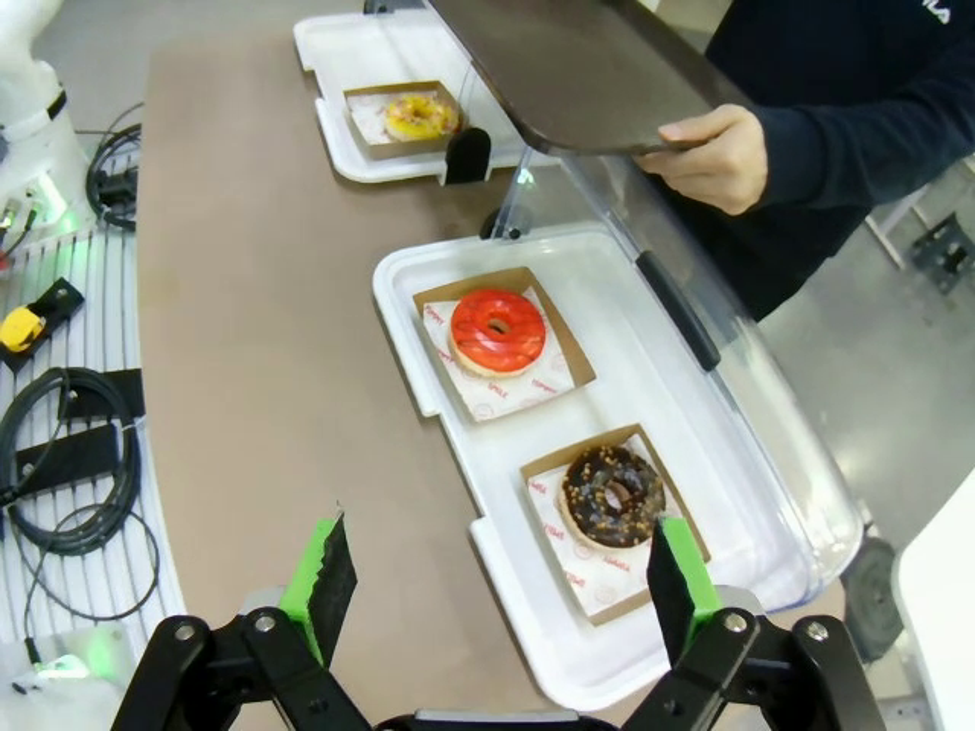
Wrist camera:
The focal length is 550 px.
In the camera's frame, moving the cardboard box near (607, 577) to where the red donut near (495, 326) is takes 9.3 cm left, 21.6 cm up and 7.3 cm forward.
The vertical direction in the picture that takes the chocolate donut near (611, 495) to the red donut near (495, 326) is up.
